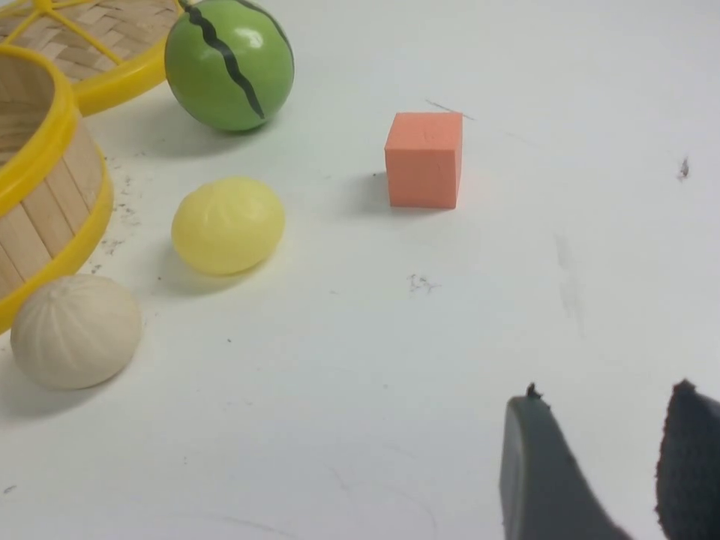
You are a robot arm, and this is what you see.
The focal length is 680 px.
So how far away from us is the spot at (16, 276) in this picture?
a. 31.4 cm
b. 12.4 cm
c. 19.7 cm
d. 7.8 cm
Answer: a
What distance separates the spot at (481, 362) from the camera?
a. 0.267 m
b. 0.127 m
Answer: a
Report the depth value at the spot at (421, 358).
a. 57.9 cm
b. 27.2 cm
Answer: b
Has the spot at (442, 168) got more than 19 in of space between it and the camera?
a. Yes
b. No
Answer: b
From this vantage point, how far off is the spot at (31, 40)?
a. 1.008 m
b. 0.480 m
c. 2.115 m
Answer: b
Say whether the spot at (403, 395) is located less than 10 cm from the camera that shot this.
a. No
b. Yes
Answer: a
